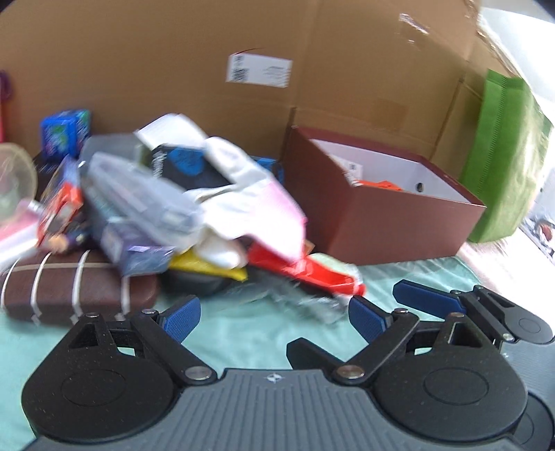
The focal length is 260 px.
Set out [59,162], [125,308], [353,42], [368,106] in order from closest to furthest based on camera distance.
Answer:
[125,308] → [59,162] → [353,42] → [368,106]

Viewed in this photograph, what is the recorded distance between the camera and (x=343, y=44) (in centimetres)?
27.0

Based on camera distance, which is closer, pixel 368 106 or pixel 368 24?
pixel 368 24

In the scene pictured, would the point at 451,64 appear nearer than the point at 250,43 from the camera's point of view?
No

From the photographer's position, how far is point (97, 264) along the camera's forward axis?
6.21 inches

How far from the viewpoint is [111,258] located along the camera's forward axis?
5.81 inches

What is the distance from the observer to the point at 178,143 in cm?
22.8

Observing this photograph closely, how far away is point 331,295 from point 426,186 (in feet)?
1.146

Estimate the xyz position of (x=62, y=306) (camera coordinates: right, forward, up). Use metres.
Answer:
(-0.147, 0.128, -0.049)

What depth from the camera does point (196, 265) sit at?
187 mm

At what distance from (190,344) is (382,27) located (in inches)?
17.54

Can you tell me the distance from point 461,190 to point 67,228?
1.702 feet

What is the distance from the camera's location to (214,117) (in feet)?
0.991

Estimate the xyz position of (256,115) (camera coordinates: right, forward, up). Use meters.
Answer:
(-0.025, 0.316, 0.160)

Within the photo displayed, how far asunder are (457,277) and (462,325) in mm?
305

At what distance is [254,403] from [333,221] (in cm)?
21.0

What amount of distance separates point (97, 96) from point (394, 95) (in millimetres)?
435

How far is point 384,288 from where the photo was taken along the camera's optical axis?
0.265 m

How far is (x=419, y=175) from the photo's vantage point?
16.94 inches

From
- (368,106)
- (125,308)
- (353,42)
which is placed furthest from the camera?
(368,106)

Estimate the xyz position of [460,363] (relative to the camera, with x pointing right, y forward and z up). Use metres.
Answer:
(0.054, 0.053, -0.037)

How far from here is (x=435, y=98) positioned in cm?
35.3

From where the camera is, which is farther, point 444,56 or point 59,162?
point 444,56
